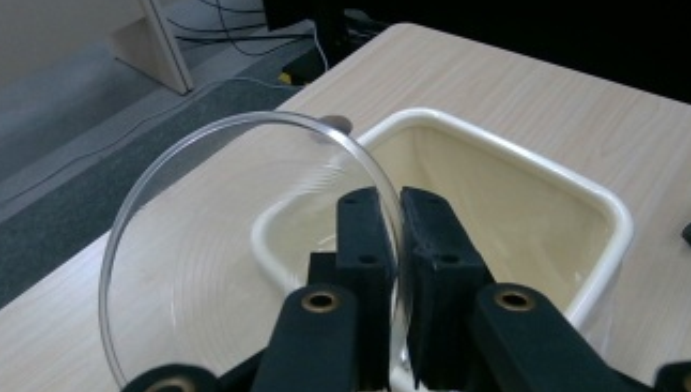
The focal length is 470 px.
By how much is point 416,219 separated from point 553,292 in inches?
9.99

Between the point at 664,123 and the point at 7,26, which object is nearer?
the point at 664,123

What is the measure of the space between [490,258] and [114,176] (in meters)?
1.486

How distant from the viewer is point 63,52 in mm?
1482

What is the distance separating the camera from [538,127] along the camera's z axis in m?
0.504

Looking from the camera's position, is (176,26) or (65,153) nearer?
(65,153)

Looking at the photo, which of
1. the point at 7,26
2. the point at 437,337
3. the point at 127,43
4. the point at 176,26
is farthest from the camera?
the point at 176,26

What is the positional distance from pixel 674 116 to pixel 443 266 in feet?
1.785

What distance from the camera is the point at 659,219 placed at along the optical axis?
1.339ft

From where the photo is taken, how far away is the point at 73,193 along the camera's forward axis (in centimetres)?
151.3

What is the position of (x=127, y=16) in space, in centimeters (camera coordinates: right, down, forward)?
(-73.9, -60.9, 157.9)

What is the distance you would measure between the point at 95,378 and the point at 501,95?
498mm

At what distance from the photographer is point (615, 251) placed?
0.223 metres

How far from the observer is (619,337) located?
1.123 ft

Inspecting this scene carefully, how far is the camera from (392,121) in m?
0.302

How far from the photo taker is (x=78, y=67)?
2072 millimetres

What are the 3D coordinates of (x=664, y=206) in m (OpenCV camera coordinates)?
(0.291, 0.010, 0.417)

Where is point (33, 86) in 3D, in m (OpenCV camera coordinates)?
(-1.339, -0.468, 2.000)

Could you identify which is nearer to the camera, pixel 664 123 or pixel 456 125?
pixel 456 125

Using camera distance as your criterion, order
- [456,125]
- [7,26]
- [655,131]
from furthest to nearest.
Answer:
[7,26] → [655,131] → [456,125]

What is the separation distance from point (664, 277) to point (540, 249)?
15.2cm

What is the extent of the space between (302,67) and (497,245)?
1599 millimetres

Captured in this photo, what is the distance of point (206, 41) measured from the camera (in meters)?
2.089
